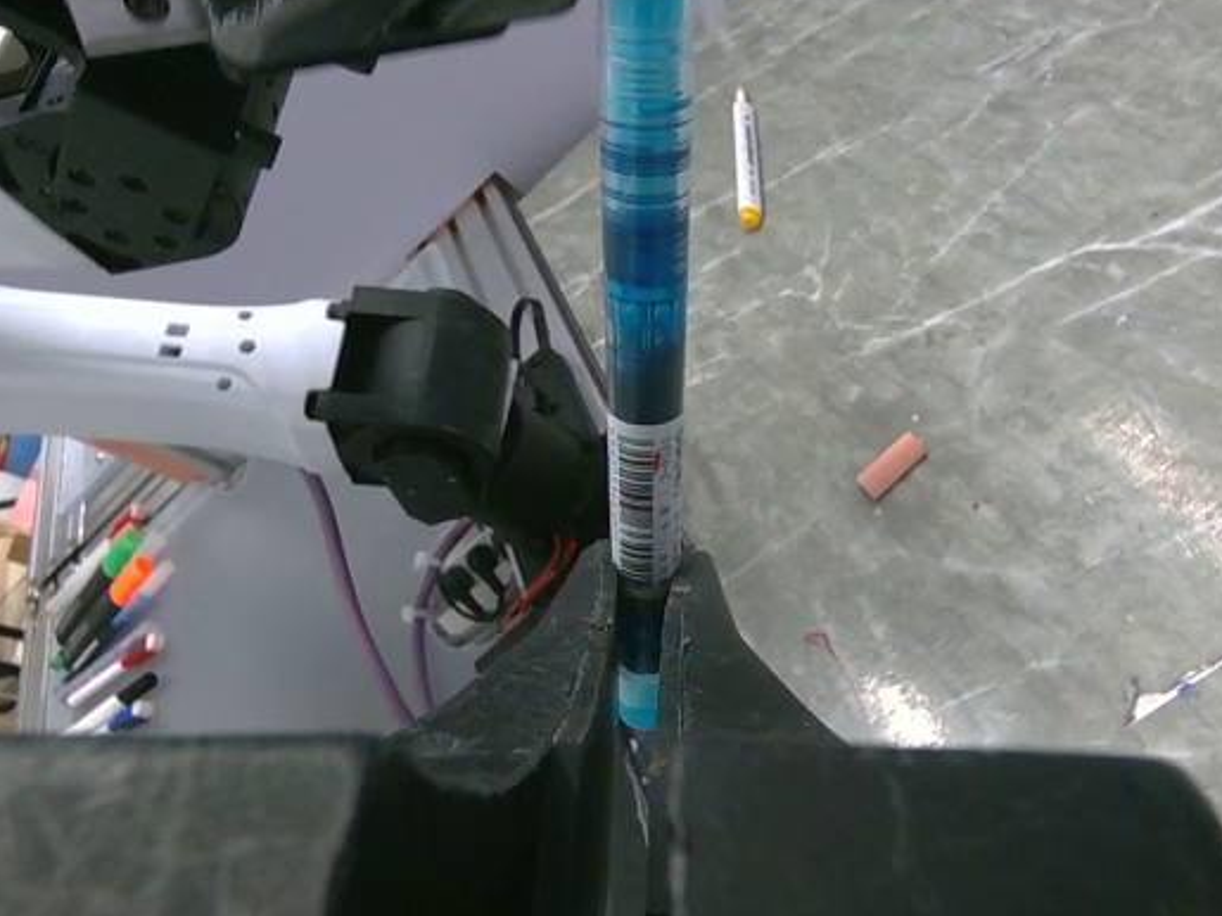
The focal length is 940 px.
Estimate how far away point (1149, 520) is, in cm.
33.0
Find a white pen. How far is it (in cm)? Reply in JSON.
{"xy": [743, 155], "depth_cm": 52.8}
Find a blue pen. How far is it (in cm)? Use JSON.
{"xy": [641, 319], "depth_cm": 10.7}
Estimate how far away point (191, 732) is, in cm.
61.7
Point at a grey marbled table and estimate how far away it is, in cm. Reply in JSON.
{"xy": [1045, 179], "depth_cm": 41.6}
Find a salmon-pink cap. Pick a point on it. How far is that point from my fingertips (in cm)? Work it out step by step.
Where the fingertips would meet: pixel (648, 573), depth ≈ 14.9 cm
Salmon-pink cap: pixel (890, 463), depth ≈ 39.1 cm
Forward = object depth - fingertip depth = 39.1 - 14.9 = 24.2 cm
Right of the fingertips ≈ 9.3 cm
Down from the fingertips ≈ -1.6 cm
Distance = sqrt(forward^2 + right^2 + down^2) = sqrt(24.2^2 + 9.3^2 + (-1.6)^2) = 26.0 cm
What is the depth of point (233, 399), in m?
0.377
